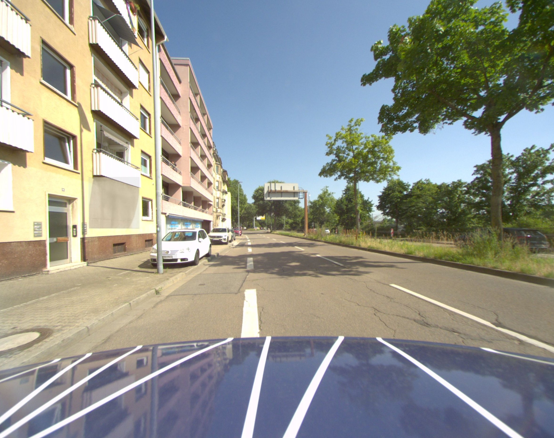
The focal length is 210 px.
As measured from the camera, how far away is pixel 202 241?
32.2 ft

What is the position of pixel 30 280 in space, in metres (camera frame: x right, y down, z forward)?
(-7.61, 1.90, 6.24)

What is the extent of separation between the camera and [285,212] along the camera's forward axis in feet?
176

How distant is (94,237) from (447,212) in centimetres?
3320

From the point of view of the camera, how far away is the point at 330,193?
208 feet

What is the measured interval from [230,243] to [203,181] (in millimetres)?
12153

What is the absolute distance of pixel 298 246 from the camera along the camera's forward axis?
18.4 m

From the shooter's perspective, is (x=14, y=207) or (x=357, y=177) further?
(x=357, y=177)

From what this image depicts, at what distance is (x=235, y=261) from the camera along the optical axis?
422 inches

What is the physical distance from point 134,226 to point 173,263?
622 centimetres

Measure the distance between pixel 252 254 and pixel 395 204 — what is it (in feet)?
85.0

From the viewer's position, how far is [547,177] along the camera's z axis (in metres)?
19.2

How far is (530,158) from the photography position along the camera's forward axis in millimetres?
19940

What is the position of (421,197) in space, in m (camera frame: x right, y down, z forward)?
(19.15, -2.75, 29.64)

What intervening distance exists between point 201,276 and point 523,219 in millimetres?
28144

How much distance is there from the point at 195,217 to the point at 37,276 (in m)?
18.5

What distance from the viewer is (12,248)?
231 inches

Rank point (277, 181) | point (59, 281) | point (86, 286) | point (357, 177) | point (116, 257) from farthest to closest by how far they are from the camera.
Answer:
point (277, 181) → point (357, 177) → point (116, 257) → point (59, 281) → point (86, 286)

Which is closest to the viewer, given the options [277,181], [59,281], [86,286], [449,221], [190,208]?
[86,286]

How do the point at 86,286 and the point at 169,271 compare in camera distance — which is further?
the point at 169,271

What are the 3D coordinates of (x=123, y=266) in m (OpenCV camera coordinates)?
(-6.54, 2.02, 8.75)

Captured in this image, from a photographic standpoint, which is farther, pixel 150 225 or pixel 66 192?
pixel 150 225

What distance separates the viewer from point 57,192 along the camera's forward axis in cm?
729
